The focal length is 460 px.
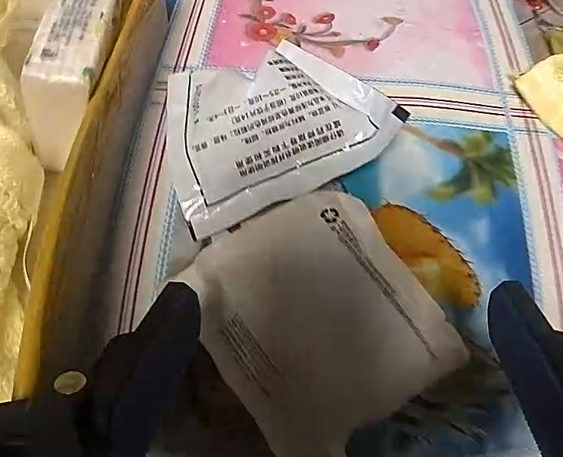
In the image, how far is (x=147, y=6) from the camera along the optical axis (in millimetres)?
149

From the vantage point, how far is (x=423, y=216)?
0.15 meters

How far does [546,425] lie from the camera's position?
0.07 meters

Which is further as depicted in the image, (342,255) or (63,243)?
(342,255)

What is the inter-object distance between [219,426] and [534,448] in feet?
0.33

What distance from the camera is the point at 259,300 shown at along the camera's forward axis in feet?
0.45

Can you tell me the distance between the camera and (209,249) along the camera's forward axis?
5.84 inches

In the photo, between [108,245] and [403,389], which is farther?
[108,245]

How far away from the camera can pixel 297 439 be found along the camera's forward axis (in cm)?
12.3

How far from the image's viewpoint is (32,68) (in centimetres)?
11.0

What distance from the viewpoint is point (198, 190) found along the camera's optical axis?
151 mm

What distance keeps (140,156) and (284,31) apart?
8.3 centimetres

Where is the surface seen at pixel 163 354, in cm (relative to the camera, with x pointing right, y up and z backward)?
(-2.6, -2.7, -9.5)

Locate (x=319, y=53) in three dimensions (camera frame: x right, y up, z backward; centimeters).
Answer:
(1.5, 7.2, -18.2)

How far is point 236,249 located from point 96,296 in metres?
0.05

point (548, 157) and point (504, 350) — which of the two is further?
point (548, 157)

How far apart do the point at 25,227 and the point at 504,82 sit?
0.641 feet
